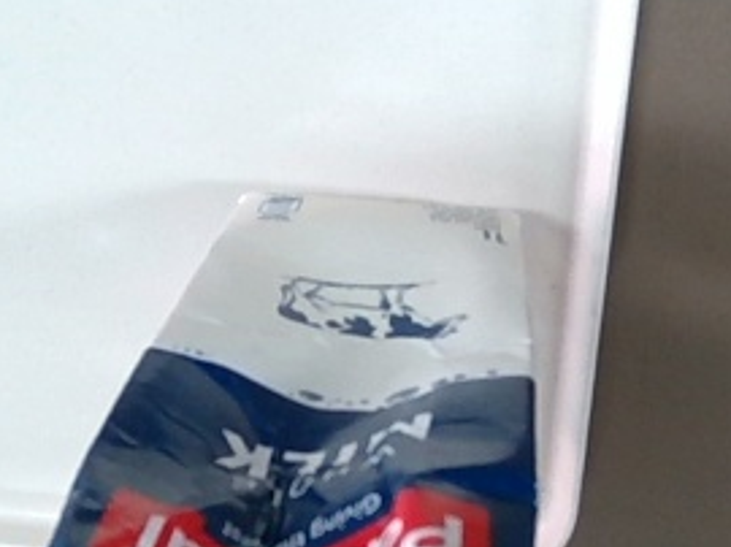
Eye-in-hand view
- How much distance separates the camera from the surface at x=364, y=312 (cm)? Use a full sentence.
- The surface at x=364, y=312 has a depth from the camera of 19.7 centimeters.
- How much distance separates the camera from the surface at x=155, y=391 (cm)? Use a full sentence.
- The surface at x=155, y=391 has a depth from the camera of 14.8 centimeters.
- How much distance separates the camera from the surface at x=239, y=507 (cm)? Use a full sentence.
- The surface at x=239, y=507 has a depth from the camera of 12.7 centimeters.
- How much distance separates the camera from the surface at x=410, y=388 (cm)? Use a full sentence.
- The surface at x=410, y=388 has a depth from the camera of 16.2 centimeters.
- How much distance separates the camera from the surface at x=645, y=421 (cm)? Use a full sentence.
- The surface at x=645, y=421 has a depth from the camera of 32.2 centimeters.
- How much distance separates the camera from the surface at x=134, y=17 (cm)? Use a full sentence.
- The surface at x=134, y=17 has a depth from the camera of 30.5 centimeters.
